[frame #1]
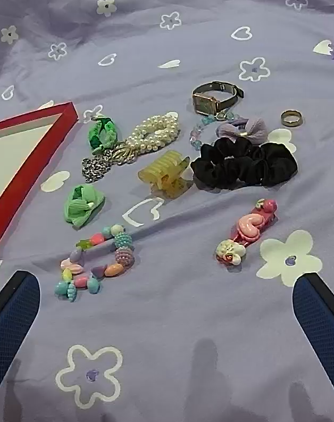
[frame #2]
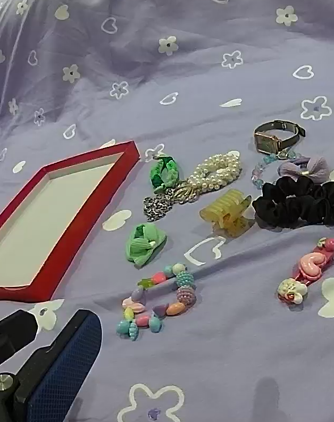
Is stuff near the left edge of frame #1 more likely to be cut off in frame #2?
No.
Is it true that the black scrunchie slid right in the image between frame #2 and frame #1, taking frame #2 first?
No.
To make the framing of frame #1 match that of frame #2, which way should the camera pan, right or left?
Left.
